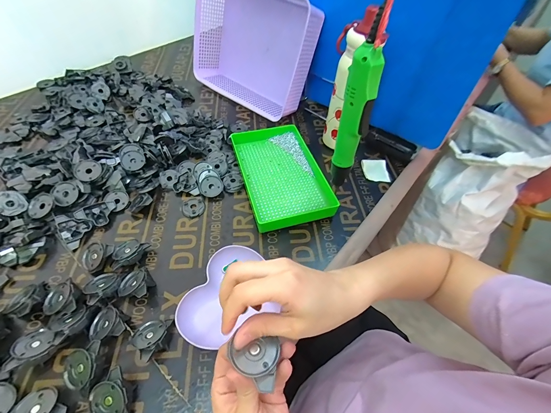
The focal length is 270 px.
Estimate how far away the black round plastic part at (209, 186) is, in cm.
52.6
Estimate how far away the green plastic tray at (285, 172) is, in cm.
54.8
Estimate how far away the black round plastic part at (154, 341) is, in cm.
35.5
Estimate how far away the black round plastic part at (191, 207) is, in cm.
50.3
